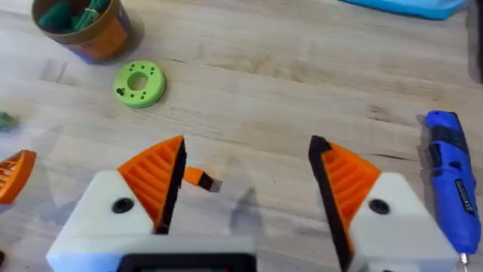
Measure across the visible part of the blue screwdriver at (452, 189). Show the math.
Physical span ≈ 20.0 cm
Edge pixels: (444, 111), (460, 253)
Apparent span = √((460 − 444)² + (253 − 111)²) = 143 px
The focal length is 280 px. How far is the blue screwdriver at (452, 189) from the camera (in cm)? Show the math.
Depth = focal length × physical span / apparent span = 280 × 20.0 / 143 = 39.2 cm
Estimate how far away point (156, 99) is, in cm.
48.6
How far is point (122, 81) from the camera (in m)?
0.489
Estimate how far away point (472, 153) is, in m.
0.431
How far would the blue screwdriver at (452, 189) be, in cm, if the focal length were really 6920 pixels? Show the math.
Depth = focal length × physical span / apparent span = 6920 × 20.0 / 143 = 967.8 cm
